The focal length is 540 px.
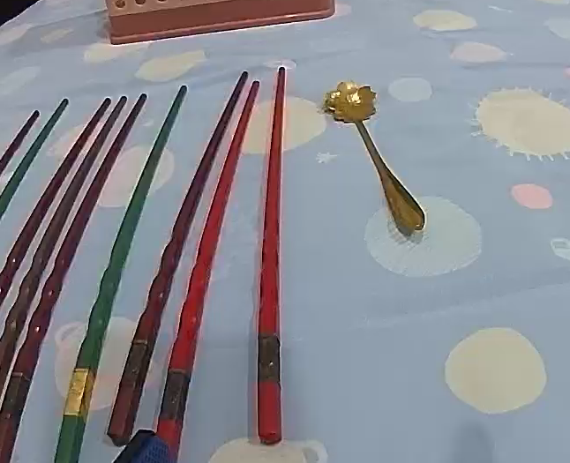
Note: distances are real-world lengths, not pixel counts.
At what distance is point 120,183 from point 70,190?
3.0cm

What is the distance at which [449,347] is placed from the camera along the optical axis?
18.3 centimetres

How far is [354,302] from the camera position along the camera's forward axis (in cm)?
20.5

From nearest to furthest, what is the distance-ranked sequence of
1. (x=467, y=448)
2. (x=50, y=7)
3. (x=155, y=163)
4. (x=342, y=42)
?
(x=467, y=448)
(x=155, y=163)
(x=342, y=42)
(x=50, y=7)

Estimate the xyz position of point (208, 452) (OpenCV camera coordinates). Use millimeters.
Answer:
(-27, 71, 169)

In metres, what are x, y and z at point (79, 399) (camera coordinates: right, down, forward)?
(-0.077, 0.058, 0.184)

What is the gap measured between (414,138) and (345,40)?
5.11 inches

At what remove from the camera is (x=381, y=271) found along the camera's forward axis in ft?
0.702

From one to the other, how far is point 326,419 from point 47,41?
17.64 inches

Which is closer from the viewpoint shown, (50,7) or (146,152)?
(146,152)

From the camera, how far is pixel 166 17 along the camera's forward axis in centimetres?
40.6

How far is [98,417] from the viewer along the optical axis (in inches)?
7.21

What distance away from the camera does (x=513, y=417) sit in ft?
0.525

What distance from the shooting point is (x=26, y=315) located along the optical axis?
22.5 centimetres

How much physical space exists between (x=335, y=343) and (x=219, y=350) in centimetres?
4.3

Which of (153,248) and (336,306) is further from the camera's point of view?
(153,248)

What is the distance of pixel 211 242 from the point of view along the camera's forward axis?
234 mm
